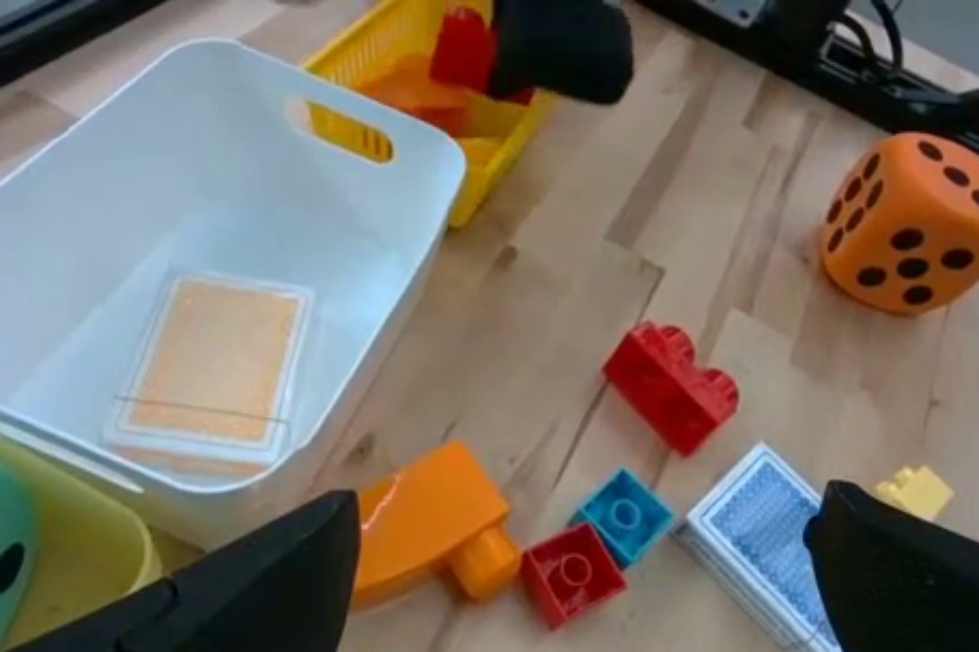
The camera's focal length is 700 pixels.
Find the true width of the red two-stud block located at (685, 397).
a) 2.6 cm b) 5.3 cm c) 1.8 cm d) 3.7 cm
d)
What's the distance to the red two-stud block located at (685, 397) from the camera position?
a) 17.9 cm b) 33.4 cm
b)
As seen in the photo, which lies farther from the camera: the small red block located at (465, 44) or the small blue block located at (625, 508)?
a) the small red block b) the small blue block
a)
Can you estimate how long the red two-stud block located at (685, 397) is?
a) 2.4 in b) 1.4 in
a)
